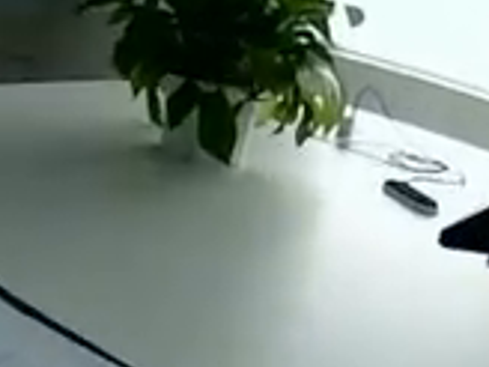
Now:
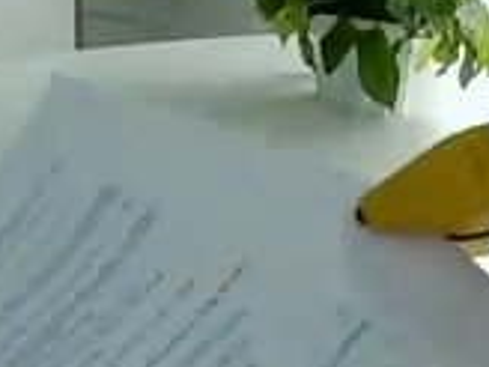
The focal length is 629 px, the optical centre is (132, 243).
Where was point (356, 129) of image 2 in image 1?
[195, 179]
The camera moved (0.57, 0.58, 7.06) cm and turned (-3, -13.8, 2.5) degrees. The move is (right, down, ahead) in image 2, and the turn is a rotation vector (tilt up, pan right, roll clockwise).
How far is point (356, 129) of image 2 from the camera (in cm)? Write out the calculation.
In image 1: (195, 179)
Lens distortion: too large to triangulate
Estimated depth ≈ 73.4 cm
